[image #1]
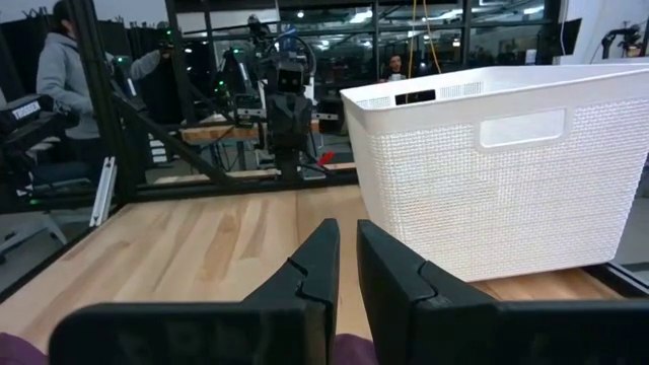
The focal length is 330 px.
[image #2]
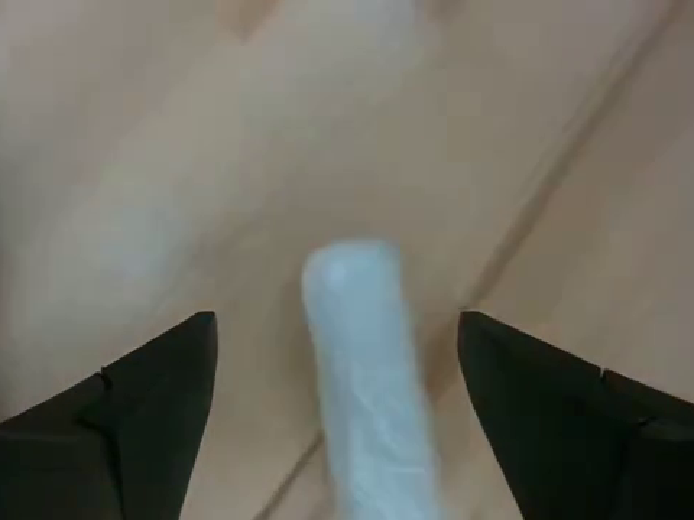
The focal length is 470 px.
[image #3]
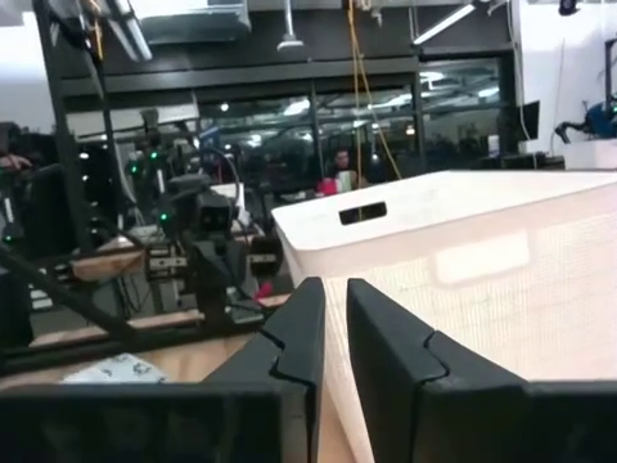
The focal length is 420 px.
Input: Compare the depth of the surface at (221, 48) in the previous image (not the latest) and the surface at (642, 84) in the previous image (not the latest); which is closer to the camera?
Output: The surface at (221, 48) in the previous image (not the latest)
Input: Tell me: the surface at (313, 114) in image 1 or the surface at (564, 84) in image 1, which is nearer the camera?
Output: The surface at (564, 84) in image 1
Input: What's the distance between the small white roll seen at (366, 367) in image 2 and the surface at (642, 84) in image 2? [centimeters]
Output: 13.7 centimetres
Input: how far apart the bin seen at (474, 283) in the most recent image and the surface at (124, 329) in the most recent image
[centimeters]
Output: 60.0 centimetres
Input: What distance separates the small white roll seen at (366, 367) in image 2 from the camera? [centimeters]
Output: 13.3 centimetres
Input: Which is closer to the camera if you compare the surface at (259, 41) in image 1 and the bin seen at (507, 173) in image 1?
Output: The bin seen at (507, 173) in image 1
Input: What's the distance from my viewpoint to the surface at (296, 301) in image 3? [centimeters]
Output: 9.0 centimetres
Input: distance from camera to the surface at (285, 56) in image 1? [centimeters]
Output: 58.1 centimetres
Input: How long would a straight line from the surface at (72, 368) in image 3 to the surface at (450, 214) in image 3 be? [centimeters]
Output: 66.9 centimetres
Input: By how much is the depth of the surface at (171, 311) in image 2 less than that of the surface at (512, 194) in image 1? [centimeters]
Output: 21.4 centimetres
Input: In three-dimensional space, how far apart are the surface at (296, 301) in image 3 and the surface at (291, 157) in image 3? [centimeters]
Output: 468.8 centimetres
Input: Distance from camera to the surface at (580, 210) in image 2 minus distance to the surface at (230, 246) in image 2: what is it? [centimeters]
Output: 3.2 centimetres
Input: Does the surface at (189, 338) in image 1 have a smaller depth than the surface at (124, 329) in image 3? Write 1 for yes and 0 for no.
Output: 1
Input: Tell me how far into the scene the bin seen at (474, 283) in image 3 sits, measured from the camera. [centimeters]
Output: 34.3 centimetres
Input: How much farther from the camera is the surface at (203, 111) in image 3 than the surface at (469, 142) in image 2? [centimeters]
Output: 439.8 centimetres
